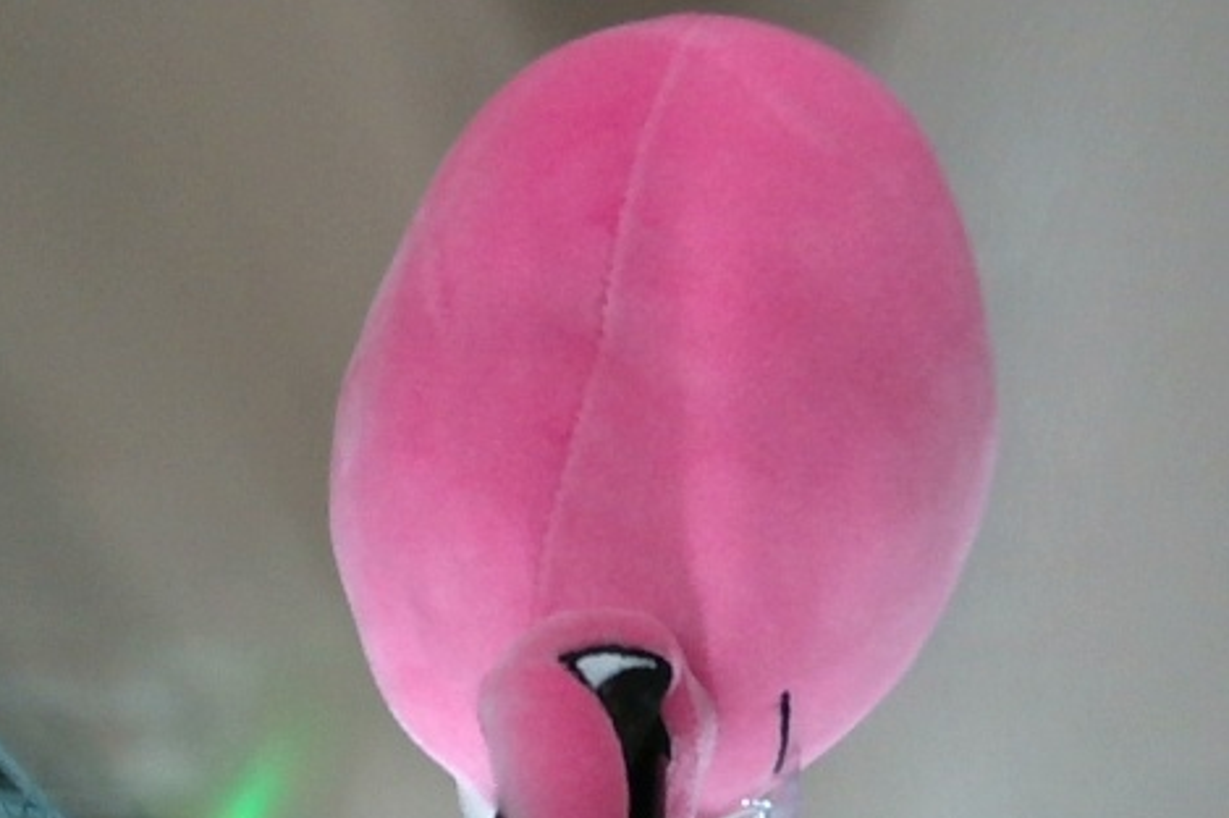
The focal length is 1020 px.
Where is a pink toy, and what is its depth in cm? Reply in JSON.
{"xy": [664, 412], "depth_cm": 15.6}
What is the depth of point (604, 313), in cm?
16.0
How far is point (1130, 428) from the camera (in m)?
0.427
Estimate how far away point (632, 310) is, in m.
0.160
